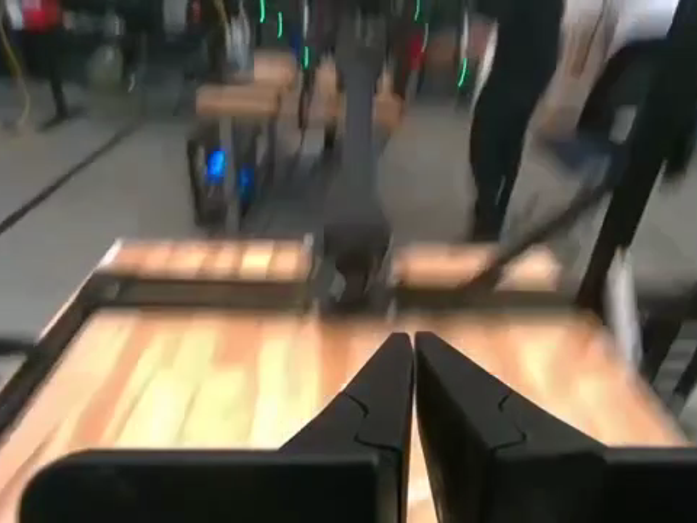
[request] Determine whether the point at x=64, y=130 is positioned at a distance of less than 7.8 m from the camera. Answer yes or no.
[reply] yes
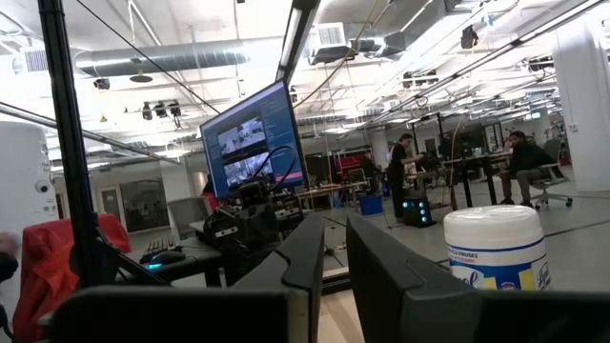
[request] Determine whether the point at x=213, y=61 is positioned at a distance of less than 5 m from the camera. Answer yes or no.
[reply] yes
